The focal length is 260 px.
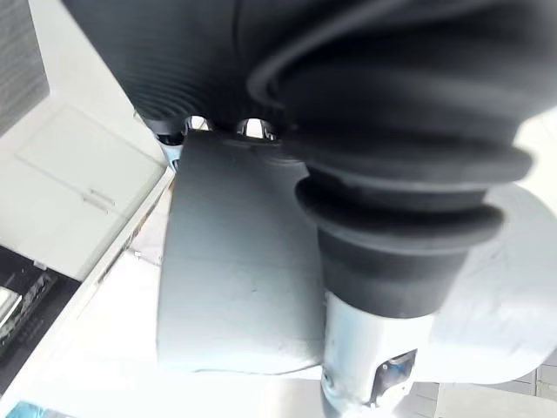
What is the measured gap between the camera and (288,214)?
0.272 ft

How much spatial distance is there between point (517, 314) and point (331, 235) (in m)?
0.076

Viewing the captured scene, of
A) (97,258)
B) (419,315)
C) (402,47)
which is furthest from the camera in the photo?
(97,258)

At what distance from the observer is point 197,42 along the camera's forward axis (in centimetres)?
6.1

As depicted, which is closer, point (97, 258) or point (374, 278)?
point (374, 278)

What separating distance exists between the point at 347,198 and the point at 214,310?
5.0 centimetres

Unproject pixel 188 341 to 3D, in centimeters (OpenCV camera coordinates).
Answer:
(-2.8, 3.6, 7.5)

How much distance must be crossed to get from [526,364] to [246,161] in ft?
0.406

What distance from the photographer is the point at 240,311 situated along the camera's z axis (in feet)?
0.255

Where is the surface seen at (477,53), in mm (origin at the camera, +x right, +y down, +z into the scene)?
(32, -28, 45)

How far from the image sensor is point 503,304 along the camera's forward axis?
0.283 feet

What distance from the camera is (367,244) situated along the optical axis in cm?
5.7

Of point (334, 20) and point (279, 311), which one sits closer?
point (334, 20)

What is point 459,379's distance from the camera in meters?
0.097

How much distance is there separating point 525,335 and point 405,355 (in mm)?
53

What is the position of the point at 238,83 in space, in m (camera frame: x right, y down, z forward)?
(-0.013, -0.035, 0.070)

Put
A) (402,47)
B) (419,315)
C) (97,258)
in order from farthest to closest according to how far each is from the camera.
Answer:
(97,258) > (419,315) > (402,47)

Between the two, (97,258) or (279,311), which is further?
(97,258)

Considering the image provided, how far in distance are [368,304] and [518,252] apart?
0.063 m

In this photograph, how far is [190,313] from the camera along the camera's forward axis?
7.5 centimetres

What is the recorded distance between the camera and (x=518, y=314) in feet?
0.288

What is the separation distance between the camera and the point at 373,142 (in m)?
0.050

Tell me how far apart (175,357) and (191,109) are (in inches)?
2.95
